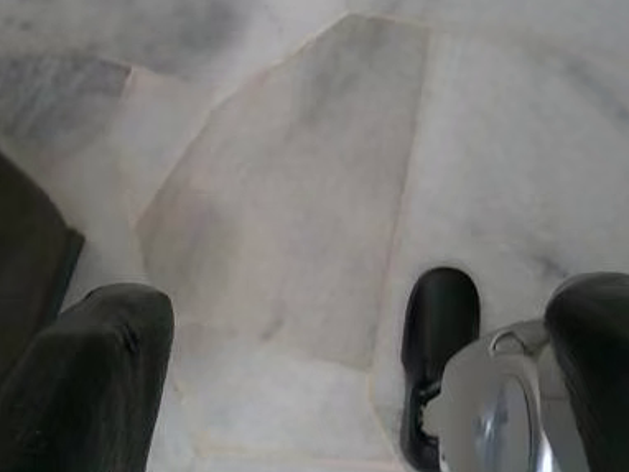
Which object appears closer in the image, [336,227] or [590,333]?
[590,333]

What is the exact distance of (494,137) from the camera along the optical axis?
64.0cm

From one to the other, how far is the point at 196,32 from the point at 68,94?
0.14 meters

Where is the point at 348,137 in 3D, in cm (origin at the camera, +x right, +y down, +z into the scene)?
(3.2, -9.5, 65.1)

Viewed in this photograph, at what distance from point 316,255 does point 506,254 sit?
0.18m

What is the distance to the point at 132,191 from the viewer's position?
2.182 ft

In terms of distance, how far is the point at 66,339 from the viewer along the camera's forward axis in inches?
2.96

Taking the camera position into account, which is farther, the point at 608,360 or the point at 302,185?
the point at 302,185

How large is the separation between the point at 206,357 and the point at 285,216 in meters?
0.16

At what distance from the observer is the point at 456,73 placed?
0.65 m

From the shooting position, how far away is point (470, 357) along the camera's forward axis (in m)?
0.37

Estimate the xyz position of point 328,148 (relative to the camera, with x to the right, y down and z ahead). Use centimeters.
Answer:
(1.3, -8.4, 65.2)

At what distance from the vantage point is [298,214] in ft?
2.13

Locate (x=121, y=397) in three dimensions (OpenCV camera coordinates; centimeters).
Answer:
(-2.2, 1.8, 7.5)

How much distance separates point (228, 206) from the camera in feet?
2.15

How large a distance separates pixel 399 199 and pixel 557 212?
149 mm

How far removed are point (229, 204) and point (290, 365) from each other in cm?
16.8

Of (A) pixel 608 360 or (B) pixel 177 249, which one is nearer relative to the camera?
(A) pixel 608 360

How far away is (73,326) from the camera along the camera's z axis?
80 millimetres

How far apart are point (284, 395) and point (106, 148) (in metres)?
0.30

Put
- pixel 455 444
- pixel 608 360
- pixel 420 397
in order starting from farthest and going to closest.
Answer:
pixel 420 397 > pixel 455 444 > pixel 608 360

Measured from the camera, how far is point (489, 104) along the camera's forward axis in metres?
0.64

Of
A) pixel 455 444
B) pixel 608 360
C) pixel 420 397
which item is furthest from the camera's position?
pixel 420 397
